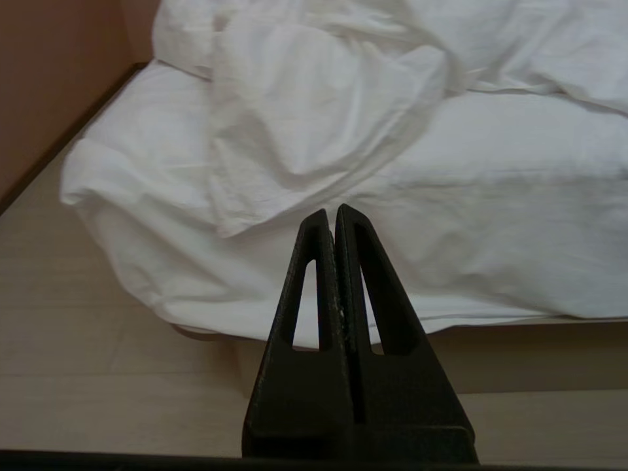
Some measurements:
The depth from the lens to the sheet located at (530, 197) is 50.2cm.
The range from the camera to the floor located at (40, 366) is 88.7cm.
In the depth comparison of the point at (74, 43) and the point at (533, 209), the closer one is the point at (533, 209).
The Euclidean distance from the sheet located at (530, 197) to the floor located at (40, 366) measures 97.9cm.
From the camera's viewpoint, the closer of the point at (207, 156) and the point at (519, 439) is the point at (207, 156).
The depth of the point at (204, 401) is 82.7cm.
